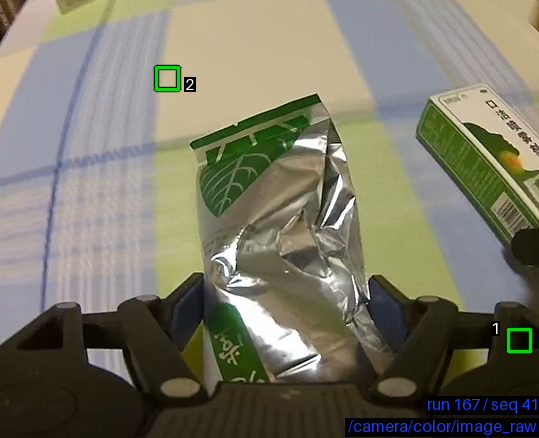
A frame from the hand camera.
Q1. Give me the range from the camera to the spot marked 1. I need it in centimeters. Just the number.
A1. 7.5

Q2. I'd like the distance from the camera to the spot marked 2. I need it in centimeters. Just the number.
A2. 25.4

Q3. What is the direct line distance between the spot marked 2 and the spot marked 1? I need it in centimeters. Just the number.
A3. 26.4

